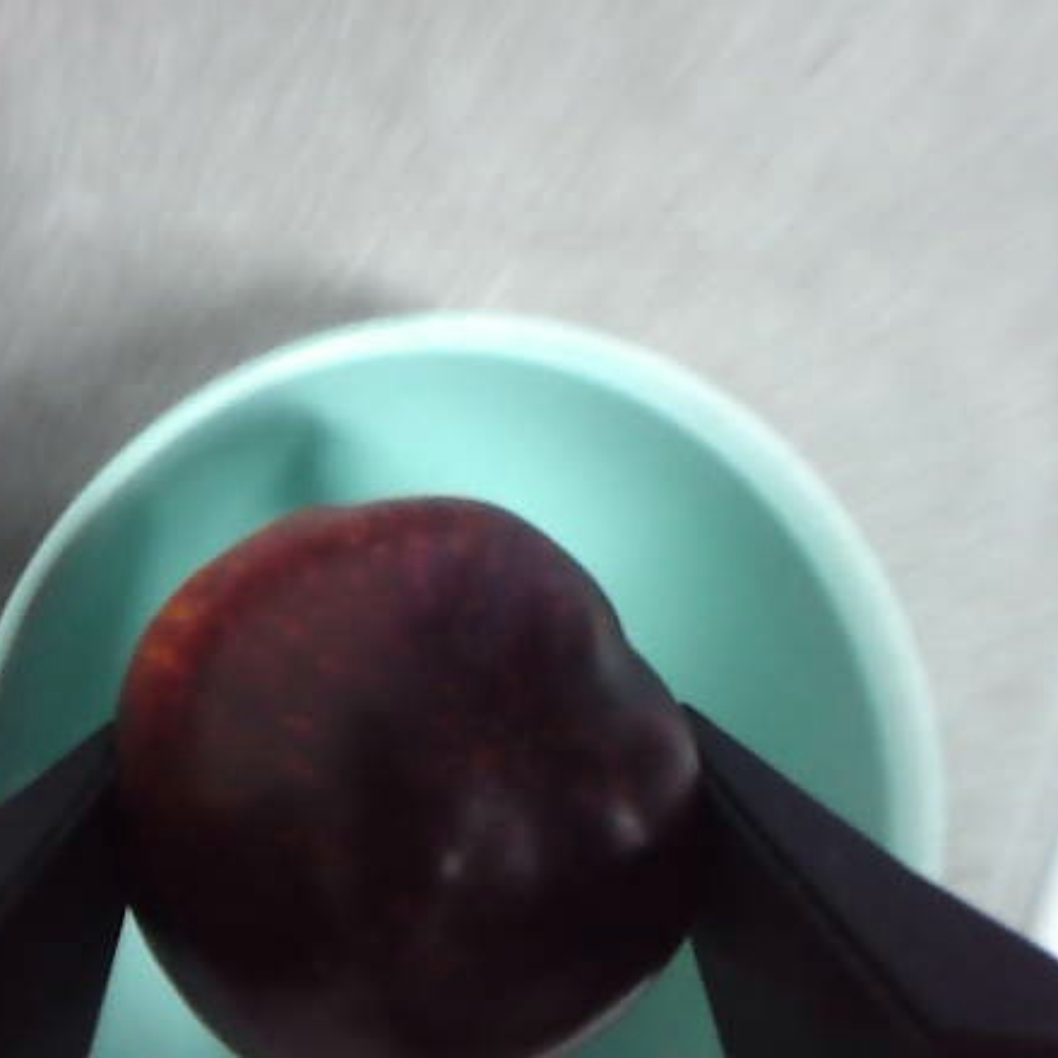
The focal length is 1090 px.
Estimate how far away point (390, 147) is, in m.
0.20
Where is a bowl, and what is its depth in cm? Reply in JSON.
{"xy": [739, 578], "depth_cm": 15.9}
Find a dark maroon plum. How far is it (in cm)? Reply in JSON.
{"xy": [407, 770], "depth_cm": 9.5}
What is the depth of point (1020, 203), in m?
0.24
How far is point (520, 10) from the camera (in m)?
0.22
